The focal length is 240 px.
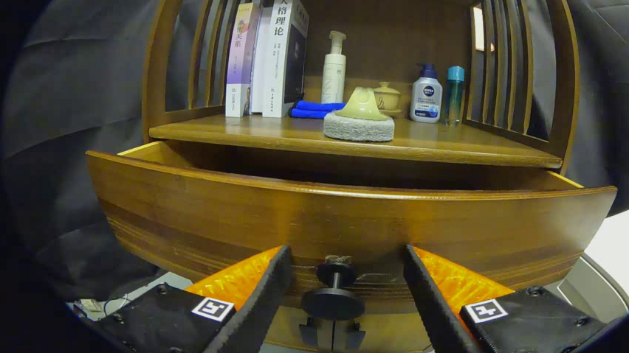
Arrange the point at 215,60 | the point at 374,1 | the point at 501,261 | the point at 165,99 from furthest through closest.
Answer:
the point at 374,1 → the point at 215,60 → the point at 165,99 → the point at 501,261

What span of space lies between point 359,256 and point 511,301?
101 millimetres

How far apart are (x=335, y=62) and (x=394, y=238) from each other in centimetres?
40.3

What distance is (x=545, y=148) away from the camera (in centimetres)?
20.3

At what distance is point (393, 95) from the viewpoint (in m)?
0.43

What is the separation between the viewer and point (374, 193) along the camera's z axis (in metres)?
0.13

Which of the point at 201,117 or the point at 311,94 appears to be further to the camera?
the point at 311,94

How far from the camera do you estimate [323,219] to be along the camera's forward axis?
0.469ft

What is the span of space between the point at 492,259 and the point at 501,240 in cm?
2.0

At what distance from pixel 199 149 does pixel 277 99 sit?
15.8 centimetres

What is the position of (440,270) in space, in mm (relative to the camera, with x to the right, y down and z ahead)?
(64, 60, 108)

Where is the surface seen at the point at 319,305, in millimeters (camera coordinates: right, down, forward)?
(-1, 84, 118)

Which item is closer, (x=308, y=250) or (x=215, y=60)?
(x=308, y=250)

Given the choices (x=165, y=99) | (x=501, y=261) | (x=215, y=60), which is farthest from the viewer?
(x=215, y=60)

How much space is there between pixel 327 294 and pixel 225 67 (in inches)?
17.84

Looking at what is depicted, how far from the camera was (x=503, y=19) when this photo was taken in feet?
0.84

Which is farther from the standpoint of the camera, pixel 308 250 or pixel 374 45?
pixel 374 45

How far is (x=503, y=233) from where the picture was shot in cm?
12.9

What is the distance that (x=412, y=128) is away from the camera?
1.124 ft

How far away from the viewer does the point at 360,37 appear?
47.0cm

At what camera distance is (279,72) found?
1.196ft

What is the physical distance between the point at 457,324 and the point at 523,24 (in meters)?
0.45

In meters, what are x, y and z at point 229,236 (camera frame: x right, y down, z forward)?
(-0.061, 0.049, 0.160)
